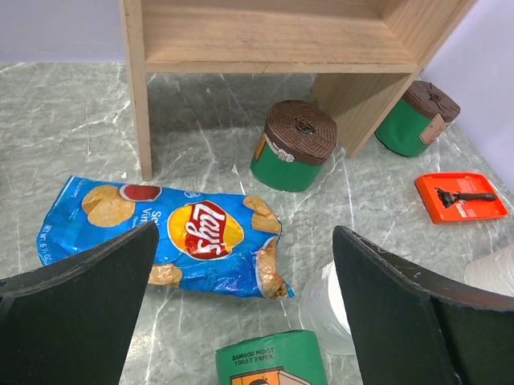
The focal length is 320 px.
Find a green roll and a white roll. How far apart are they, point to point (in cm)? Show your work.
Green roll: pixel (283, 358), depth ~ 29.7 cm
White roll: pixel (322, 312), depth ~ 36.7 cm
Difference across the image ~ 5.5 cm
Depth difference = 36.7 - 29.7 = 7.0 cm
Straight-line distance = sqrt(difference across the image**2 + depth difference**2) = sqrt(5.5**2 + 7.0**2) = 8.9 cm
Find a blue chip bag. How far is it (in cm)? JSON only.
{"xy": [217, 248], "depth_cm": 37.7}
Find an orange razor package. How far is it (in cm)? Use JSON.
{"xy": [455, 196], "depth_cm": 61.2}
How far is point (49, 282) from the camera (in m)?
0.078
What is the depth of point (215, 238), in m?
0.390
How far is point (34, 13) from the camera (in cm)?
50.7
